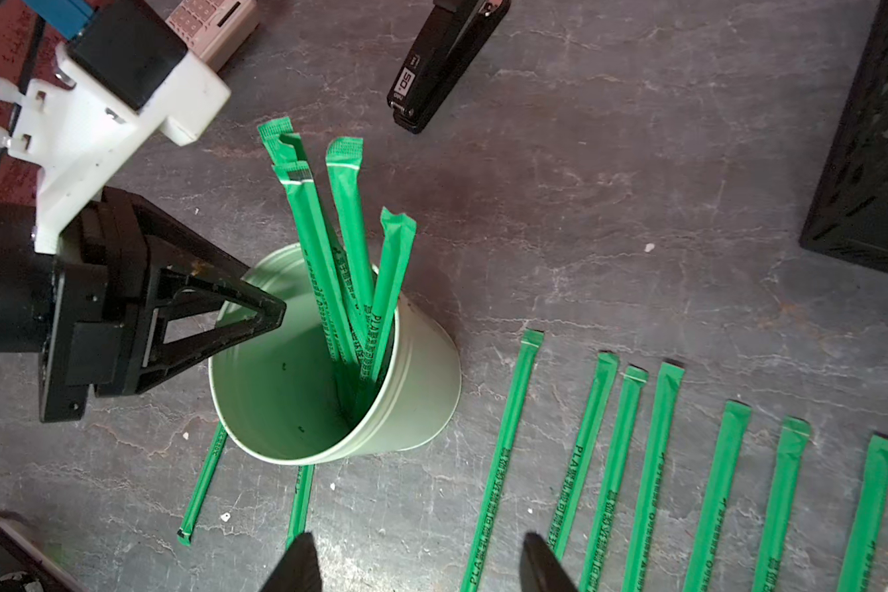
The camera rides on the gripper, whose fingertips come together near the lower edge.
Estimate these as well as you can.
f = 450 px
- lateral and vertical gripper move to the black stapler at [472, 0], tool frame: 3.8 cm to the right; 13.7 cm up.
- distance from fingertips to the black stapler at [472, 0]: 40.9 cm.
